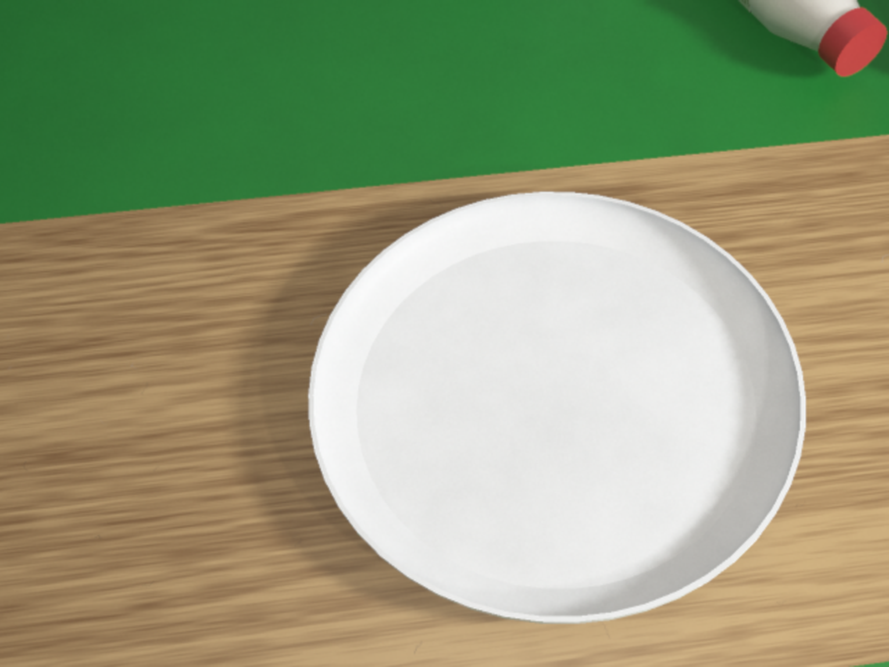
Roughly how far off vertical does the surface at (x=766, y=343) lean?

About 60 deg.

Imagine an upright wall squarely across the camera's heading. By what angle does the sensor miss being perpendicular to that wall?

About 33 deg.

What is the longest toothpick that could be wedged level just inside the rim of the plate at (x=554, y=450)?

About 0.193m.

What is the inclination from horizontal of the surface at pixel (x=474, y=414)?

About 0 deg.

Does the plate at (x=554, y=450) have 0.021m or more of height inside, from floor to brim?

No.

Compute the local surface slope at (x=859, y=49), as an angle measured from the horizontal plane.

About 90 deg.

